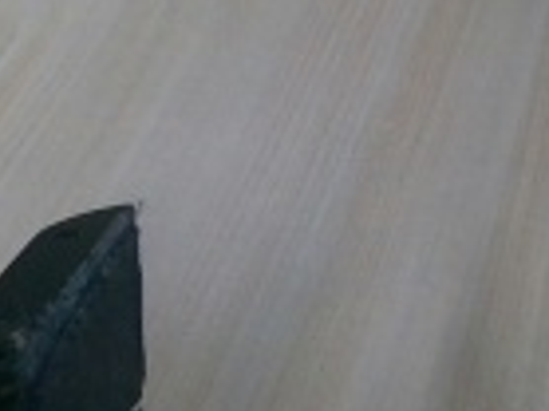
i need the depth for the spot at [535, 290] 16.3 centimeters
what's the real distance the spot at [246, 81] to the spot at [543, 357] 9.1 centimeters
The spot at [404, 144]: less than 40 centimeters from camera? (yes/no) yes
